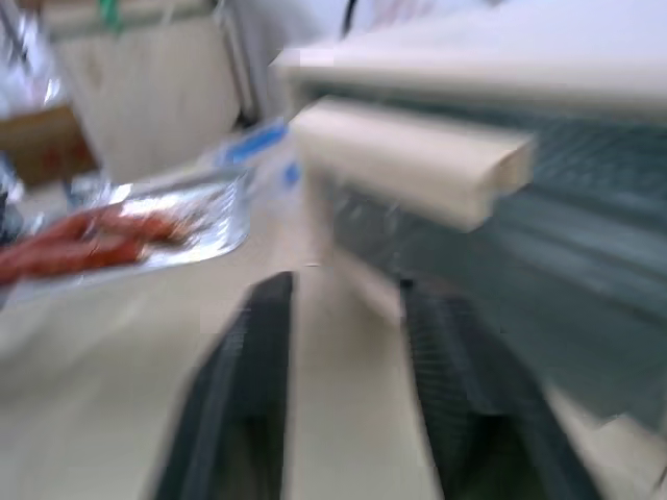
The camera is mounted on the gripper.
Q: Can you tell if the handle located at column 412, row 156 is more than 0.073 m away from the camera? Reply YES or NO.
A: YES
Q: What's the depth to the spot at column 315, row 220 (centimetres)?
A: approximately 33 cm
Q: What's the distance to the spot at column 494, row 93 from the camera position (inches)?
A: approximately 6 in
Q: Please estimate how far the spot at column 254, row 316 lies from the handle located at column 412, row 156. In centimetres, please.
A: approximately 11 cm
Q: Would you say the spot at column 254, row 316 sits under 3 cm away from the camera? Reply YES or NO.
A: NO
